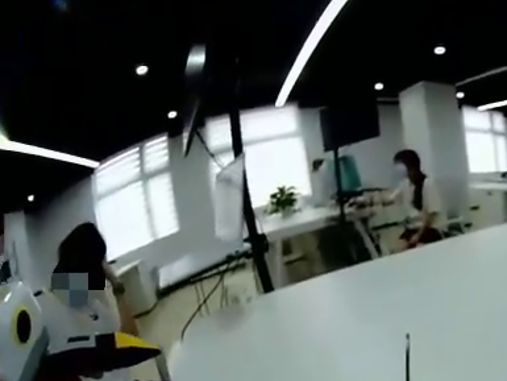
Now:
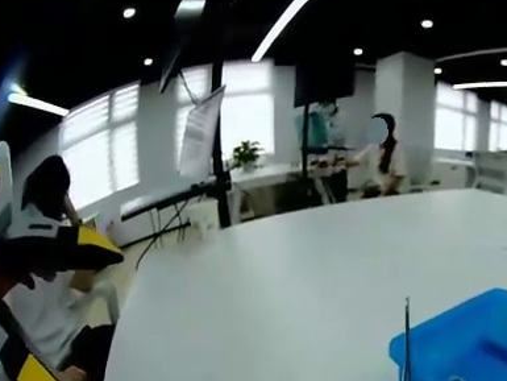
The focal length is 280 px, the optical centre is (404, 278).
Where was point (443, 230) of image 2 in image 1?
[481, 286]
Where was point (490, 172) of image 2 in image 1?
out of view
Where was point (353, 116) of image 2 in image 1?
[384, 152]
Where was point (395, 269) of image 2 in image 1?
[432, 346]
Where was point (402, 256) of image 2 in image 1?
[439, 328]
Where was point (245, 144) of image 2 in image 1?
[281, 189]
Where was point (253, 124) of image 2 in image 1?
[286, 169]
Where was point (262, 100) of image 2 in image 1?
[292, 144]
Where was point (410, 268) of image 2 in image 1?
[447, 343]
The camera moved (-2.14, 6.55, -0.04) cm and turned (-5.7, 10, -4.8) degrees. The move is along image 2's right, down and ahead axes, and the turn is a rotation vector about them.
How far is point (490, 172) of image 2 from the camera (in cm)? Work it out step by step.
In image 1: out of view, so can't triangulate
Depth ≈ 269.3 cm
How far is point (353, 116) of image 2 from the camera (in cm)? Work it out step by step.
In image 1: (384, 152)
Lens distortion: too large to triangulate
Depth ≈ 405.4 cm
